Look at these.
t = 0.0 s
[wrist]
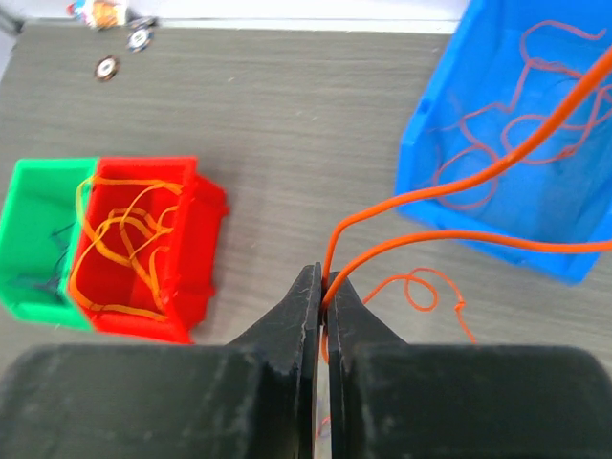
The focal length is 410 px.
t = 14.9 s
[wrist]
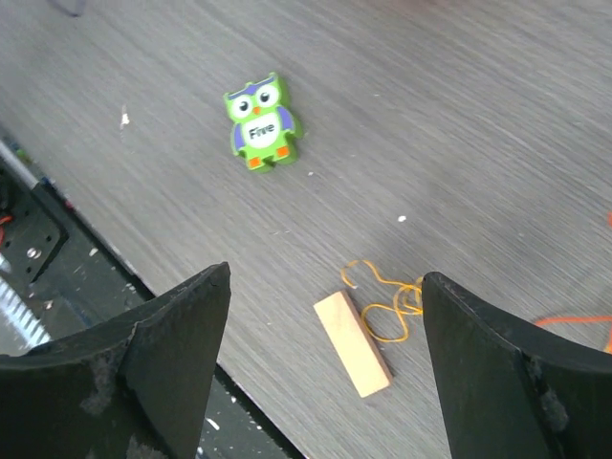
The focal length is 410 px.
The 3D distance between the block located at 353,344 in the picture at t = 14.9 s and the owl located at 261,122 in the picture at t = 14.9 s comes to 18.3 cm.
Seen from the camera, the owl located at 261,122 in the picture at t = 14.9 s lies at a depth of 32.6 cm.
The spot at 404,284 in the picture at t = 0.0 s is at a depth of 38.1 cm.
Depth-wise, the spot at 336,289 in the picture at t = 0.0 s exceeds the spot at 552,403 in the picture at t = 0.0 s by 8.8 cm.
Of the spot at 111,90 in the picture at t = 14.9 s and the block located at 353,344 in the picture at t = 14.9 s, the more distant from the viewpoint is the spot at 111,90 in the picture at t = 14.9 s.
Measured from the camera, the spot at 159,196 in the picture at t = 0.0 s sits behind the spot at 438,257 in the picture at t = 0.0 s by 12.4 cm.
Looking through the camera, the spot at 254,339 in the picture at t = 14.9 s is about 34.1 cm away.
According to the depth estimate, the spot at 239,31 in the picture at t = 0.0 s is 52.9 cm from the camera.
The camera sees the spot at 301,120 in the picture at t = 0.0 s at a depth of 46.4 cm.
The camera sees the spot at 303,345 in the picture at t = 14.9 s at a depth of 32.5 cm.
